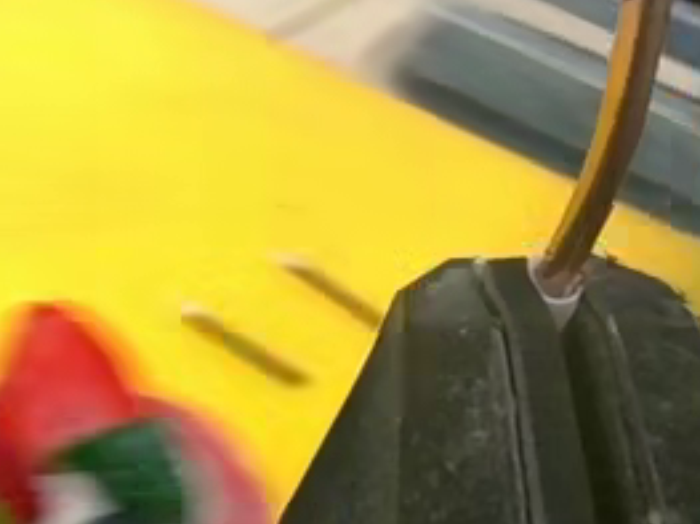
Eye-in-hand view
* **the point at [27, 371] depth (from camera):** 204 mm
* **direct distance the point at [437, 3]–the point at [685, 384]:** 462 mm
* **estimated depth of the point at [512, 78]:** 505 mm
* **the point at [456, 99] depth estimate:** 524 mm
* **distance from camera to the point at [437, 3]:** 510 mm
